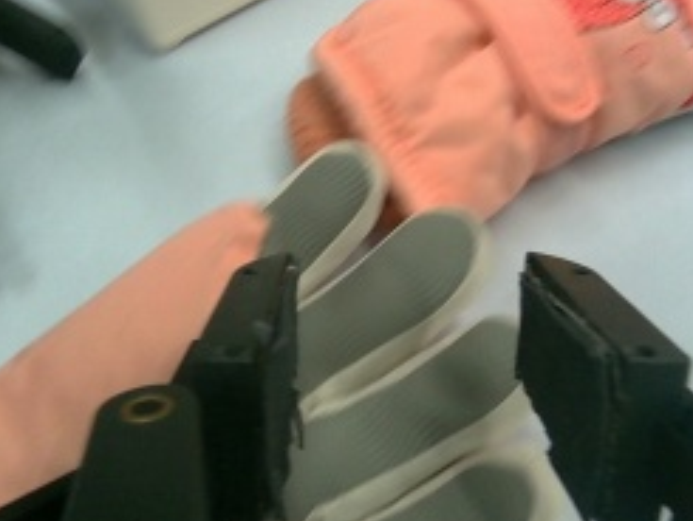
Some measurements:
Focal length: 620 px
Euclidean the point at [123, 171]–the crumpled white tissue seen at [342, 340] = Crumpled white tissue not visible
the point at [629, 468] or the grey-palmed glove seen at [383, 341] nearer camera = The point at [629, 468]
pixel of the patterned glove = [595, 58]
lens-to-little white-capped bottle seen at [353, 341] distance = Not visible
